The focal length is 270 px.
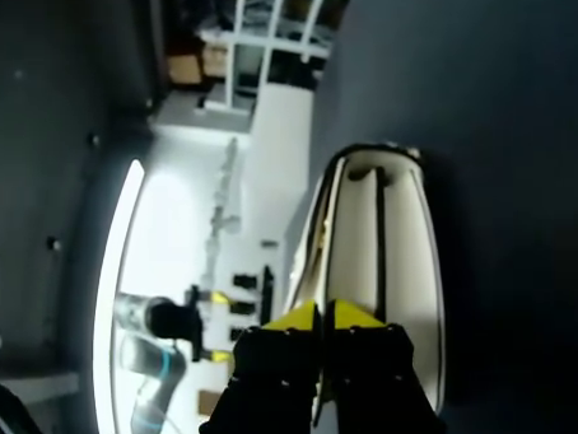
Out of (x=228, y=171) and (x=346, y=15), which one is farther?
(x=228, y=171)

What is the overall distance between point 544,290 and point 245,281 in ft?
7.226

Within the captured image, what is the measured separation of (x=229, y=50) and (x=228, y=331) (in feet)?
9.437

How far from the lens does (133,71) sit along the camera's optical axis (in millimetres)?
2674

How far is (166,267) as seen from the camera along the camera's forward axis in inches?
112.37

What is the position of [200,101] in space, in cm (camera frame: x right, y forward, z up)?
(-131.1, 348.9, 162.2)

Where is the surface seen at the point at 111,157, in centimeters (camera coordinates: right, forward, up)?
(-254.2, 316.3, 77.5)

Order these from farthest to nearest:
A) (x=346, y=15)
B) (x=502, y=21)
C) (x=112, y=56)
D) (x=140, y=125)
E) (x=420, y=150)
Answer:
(x=140, y=125) > (x=112, y=56) > (x=346, y=15) > (x=420, y=150) > (x=502, y=21)

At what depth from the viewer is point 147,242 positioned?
2.930 metres

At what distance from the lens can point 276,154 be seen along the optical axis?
1.965 ft

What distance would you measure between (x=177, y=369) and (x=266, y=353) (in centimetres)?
63.9

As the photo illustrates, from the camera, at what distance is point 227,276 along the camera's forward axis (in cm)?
289.3

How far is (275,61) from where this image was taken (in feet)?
9.847

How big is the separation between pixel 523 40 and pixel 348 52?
370 mm

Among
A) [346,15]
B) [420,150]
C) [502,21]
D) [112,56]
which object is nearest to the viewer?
[502,21]

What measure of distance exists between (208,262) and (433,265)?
2.106 metres

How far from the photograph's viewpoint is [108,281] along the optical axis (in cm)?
252.9

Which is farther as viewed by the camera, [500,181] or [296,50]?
[296,50]

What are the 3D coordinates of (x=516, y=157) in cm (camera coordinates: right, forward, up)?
(9.6, 8.3, 2.4)

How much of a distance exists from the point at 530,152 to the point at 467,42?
0.283 feet

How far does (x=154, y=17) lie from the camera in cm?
230.5

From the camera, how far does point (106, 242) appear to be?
106.87 inches
